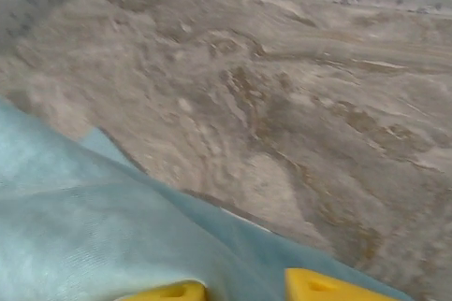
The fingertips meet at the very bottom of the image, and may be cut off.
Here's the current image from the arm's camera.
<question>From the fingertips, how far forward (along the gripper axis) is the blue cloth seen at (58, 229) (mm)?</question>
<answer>around 33 millimetres</answer>
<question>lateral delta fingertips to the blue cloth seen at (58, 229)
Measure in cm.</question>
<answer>6.5 centimetres to the left</answer>
